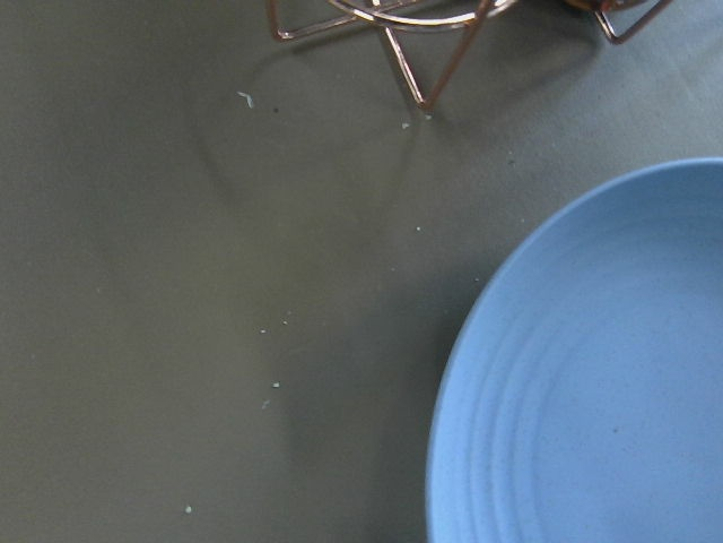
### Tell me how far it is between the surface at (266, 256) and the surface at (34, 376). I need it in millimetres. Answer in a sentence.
They're about 88 millimetres apart.

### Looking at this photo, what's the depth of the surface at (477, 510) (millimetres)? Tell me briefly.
180 millimetres from the camera.

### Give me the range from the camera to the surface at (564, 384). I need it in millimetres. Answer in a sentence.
I'd say 198 millimetres.

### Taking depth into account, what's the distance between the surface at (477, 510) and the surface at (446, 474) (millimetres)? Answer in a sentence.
I get 22 millimetres.

